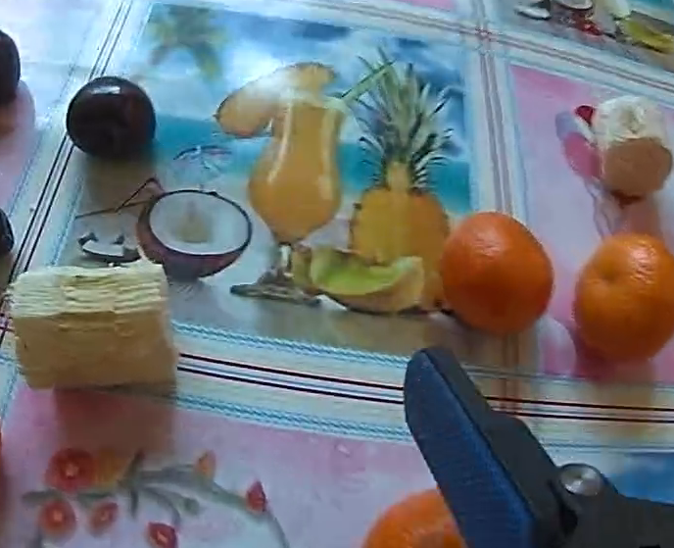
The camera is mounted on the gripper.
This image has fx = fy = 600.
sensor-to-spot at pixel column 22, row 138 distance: 17 cm
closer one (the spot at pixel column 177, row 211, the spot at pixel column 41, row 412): The spot at pixel column 41, row 412
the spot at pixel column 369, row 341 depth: 17 cm
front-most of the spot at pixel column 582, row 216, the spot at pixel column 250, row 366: The spot at pixel column 250, row 366
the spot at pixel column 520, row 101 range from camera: 22 cm
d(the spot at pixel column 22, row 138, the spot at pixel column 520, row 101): 18 cm
